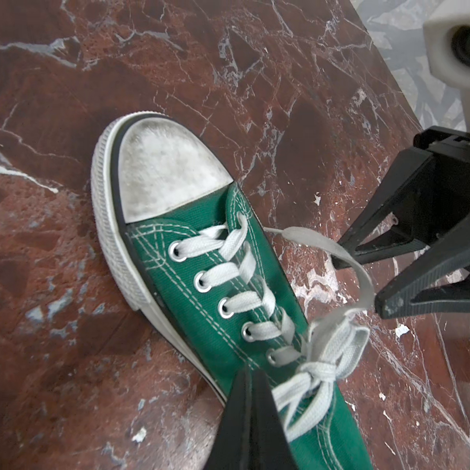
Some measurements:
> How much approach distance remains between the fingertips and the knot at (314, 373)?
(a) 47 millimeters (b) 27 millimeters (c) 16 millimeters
(c)
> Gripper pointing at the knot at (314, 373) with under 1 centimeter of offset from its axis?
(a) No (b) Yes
(a)
